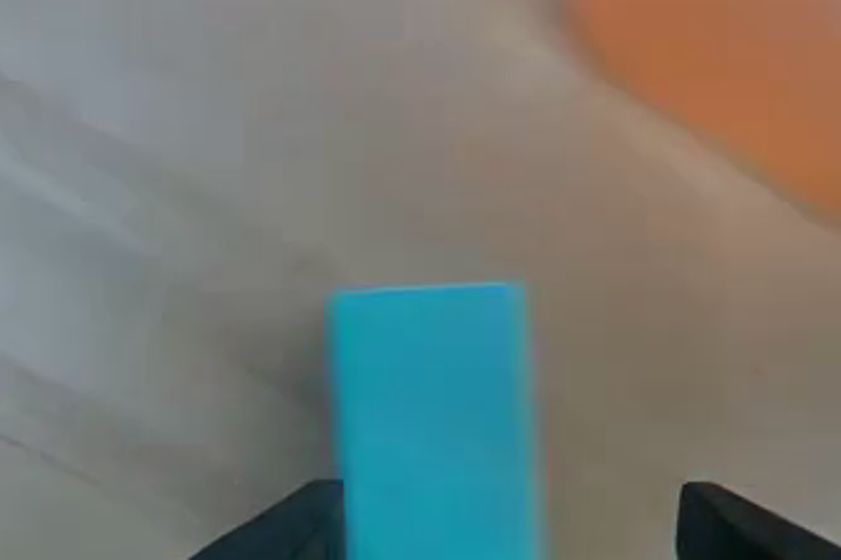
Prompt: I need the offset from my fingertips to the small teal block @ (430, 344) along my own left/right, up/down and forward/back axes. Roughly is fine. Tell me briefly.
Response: 13mm left, 21mm up and 12mm forward to get there.

